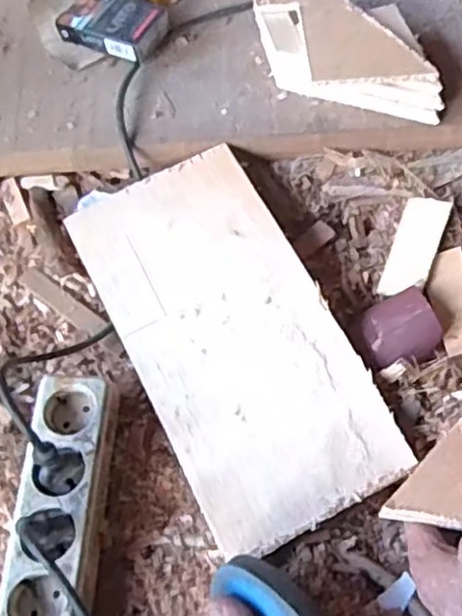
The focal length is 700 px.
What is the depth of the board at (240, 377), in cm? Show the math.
Opposite edges: (153, 174), (325, 520)
Actual size ≈ 30.3 cm
Size in pixels = √((325 − 153)² + (520 − 174)²) = 386 px
Distance from the camera = focal length × actual size / size in pixels = 700 × 30.3 / 386 = 54.9 cm
